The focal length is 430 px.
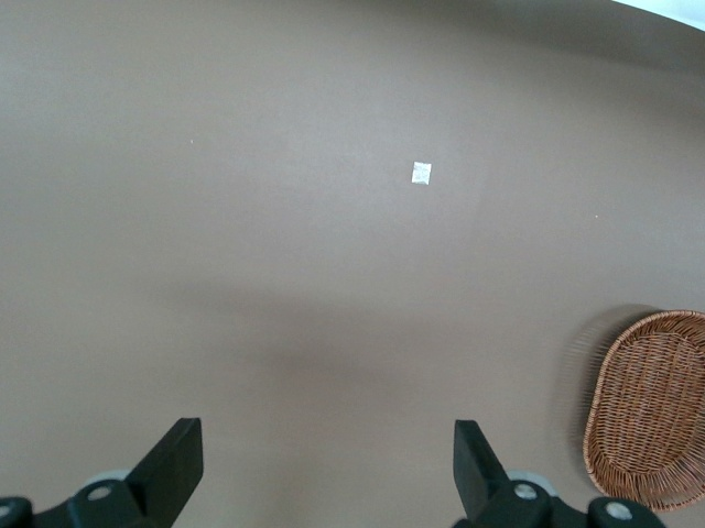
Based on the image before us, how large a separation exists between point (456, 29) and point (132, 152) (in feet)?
1.514

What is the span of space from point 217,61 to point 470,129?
0.349 metres

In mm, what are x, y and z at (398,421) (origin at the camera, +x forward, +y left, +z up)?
(636, -63, -227)

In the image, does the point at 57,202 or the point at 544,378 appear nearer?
the point at 57,202

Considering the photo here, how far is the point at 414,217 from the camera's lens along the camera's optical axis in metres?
0.595

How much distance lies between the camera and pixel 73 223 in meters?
0.580

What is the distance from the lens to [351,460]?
0.641 m

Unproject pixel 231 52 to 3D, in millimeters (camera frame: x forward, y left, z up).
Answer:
(556, 162, 285)

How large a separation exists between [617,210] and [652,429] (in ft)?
1.116

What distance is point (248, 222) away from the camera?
1.932ft

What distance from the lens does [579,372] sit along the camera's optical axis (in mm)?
633

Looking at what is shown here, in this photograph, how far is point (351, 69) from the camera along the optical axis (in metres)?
0.564

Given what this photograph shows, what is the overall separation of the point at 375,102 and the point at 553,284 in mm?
360

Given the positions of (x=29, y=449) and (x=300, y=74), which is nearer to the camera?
(x=300, y=74)

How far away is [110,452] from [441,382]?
49.8 cm

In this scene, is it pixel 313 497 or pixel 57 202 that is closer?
pixel 57 202

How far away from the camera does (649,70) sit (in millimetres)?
581

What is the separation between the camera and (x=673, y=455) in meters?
0.649

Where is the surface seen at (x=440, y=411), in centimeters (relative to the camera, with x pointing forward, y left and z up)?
(63.7, -12.6, -21.3)

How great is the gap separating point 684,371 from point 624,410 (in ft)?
0.352

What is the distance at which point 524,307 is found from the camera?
0.618 meters
